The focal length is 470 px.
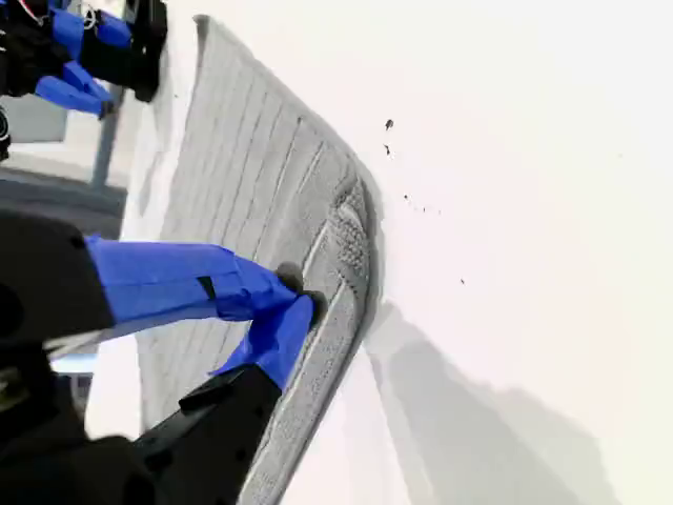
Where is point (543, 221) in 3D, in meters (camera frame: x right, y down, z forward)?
(0.047, -0.007, 0.111)

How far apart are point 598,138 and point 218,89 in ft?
0.924

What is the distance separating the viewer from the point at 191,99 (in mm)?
387

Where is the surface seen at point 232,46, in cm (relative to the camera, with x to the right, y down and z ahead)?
(-7.1, -13.6, 31.7)

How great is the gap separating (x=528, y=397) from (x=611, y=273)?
0.108 ft

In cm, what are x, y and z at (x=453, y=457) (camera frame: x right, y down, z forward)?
(2.9, 5.3, 12.2)

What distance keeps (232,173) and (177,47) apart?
24.9 centimetres

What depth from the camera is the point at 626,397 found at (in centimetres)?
9.1

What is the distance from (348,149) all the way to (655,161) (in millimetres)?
111

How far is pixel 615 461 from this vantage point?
0.091 meters

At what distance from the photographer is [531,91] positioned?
4.70 inches

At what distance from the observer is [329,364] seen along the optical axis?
170mm

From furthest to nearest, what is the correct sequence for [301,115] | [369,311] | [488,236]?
[301,115] → [369,311] → [488,236]

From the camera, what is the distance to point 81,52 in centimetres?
48.4

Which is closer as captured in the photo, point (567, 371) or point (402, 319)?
point (567, 371)

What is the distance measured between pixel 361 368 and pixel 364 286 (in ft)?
0.089

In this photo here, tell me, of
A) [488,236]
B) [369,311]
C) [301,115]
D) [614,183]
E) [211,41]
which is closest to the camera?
[614,183]

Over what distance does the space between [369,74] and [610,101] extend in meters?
0.098

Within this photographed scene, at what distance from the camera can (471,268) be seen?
12.6cm

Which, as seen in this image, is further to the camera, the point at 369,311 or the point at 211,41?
the point at 211,41

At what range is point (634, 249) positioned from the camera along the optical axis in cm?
9.3

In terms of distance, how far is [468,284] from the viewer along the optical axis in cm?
12.6
